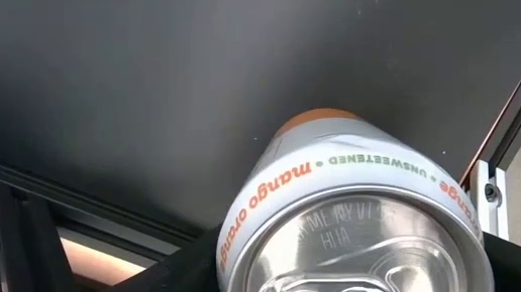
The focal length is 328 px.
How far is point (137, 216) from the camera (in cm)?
19.2
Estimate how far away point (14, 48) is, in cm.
16.6
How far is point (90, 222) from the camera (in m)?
0.180
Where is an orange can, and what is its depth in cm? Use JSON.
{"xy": [352, 243], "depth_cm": 6.7}
